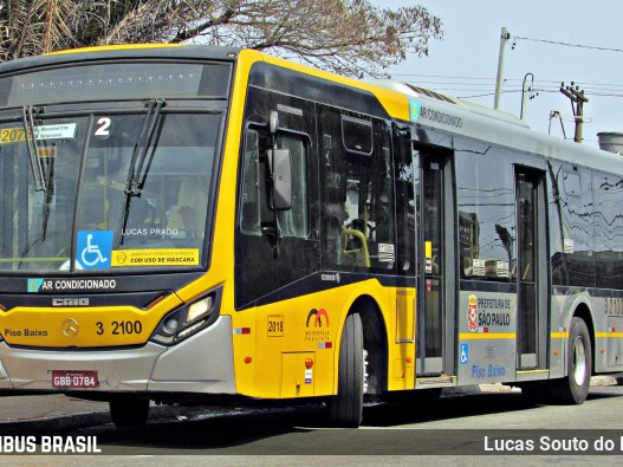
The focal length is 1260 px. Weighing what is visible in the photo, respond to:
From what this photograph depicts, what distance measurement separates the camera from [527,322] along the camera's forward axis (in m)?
16.2

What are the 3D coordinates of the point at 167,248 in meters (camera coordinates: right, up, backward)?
(-1.17, -0.13, -10.27)

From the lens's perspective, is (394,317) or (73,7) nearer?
(394,317)

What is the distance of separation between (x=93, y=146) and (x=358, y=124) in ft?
10.1

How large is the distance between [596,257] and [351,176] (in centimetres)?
710

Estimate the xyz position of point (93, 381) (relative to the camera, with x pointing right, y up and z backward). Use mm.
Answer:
(-1778, -1208, -10305)

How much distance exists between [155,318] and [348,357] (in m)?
2.52

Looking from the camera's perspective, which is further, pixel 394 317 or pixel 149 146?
pixel 394 317

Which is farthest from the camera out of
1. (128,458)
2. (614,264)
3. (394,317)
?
(614,264)

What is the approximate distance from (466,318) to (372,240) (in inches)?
90.8

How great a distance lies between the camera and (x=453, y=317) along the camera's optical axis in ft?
46.6

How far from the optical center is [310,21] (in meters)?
23.3

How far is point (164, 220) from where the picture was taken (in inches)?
407

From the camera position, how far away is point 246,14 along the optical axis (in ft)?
76.0

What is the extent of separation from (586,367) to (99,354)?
31.4 feet

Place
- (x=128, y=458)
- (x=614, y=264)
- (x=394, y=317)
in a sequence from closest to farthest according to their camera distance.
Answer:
(x=128, y=458), (x=394, y=317), (x=614, y=264)

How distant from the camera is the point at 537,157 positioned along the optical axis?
16715 mm

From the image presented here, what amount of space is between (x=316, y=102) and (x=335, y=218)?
111cm

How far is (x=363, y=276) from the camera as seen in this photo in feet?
40.5

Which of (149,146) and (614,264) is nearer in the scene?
(149,146)

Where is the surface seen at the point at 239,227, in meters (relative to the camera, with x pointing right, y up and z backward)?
(-0.60, 0.05, -10.42)

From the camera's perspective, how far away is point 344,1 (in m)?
24.0

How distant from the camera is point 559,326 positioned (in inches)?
667
